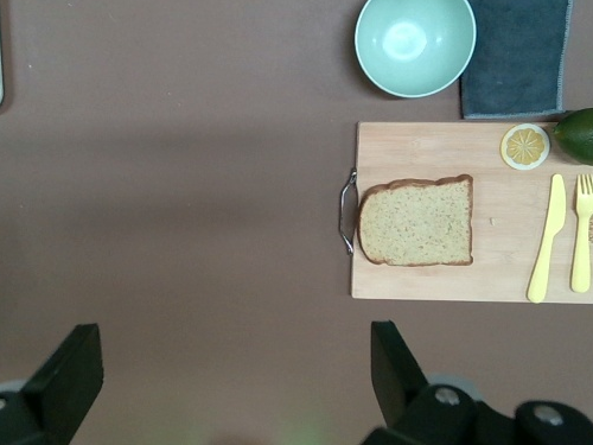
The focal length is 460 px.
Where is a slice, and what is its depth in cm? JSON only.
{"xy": [415, 224], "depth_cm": 57.5}
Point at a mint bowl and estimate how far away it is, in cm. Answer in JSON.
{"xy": [415, 26], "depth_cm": 54.3}
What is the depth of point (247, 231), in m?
0.610
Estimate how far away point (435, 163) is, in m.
0.574
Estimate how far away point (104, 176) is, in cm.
60.5
